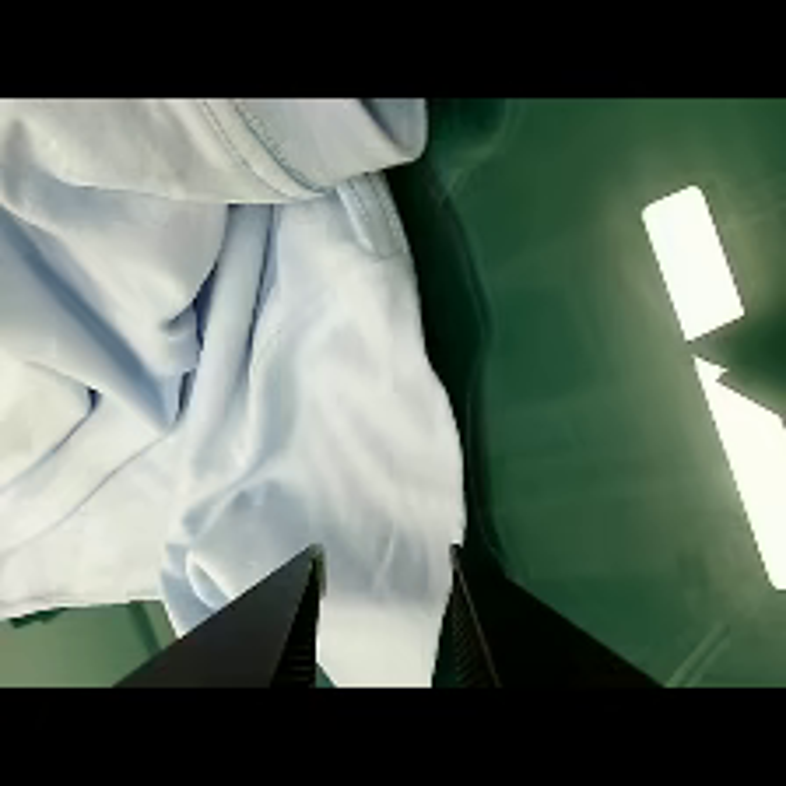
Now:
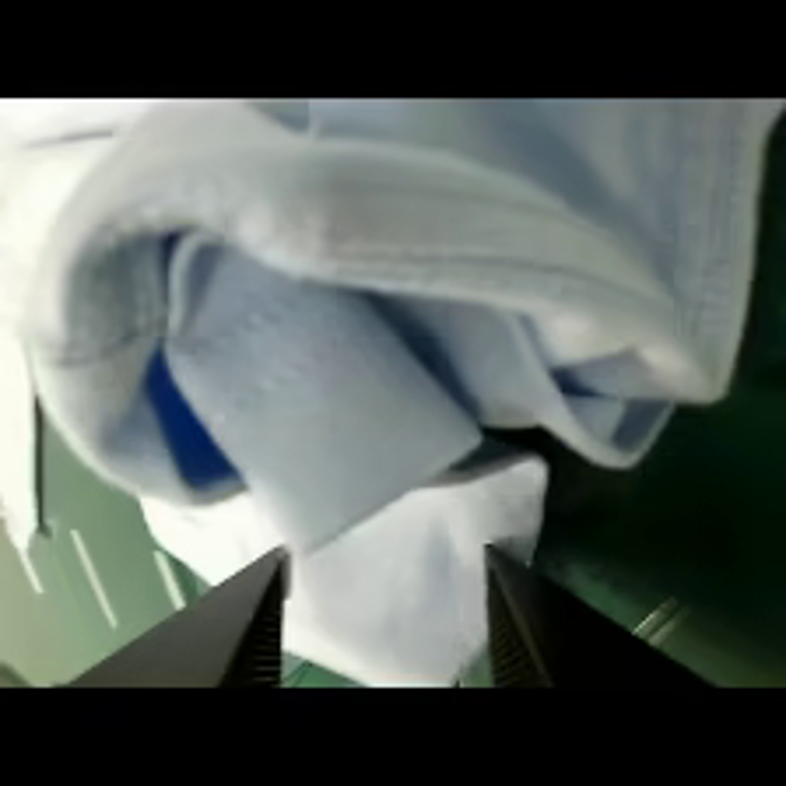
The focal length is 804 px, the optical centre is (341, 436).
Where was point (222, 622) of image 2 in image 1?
on the gripper
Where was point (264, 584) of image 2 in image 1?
on the gripper
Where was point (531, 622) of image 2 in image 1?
on the gripper
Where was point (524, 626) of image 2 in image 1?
on the gripper
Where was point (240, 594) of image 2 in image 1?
on the gripper
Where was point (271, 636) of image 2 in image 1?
on the gripper
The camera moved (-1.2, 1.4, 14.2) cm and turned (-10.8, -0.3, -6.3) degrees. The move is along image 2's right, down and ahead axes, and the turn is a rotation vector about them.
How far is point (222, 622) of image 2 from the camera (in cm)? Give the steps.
In image 1: it moves with the camera, so can't triangulate
Depth by eye ~ 15.1 cm
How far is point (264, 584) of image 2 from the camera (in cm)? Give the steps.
In image 1: it moves with the camera, so can't triangulate
Depth by eye ~ 17.3 cm
